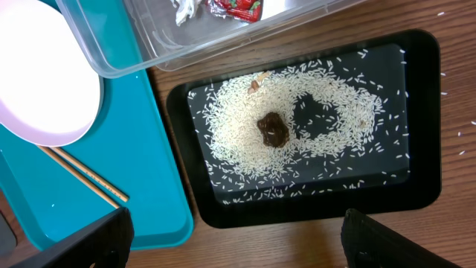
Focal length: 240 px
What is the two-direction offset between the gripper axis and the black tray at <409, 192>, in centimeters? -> right 20.6 centimeters, down 11.2 centimeters
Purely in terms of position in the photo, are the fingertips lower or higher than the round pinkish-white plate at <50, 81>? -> lower
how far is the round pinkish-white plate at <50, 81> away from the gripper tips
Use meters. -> 0.353 meters
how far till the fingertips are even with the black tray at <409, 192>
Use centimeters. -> 16.0 centimeters
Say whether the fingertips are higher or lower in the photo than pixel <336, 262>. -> higher
